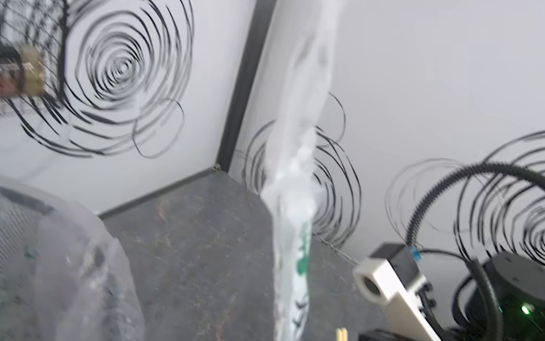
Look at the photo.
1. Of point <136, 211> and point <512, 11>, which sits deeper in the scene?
point <136, 211>
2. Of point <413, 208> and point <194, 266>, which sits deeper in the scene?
point <413, 208>
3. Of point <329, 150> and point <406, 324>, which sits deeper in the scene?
point <329, 150>
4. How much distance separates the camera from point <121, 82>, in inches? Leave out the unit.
23.3
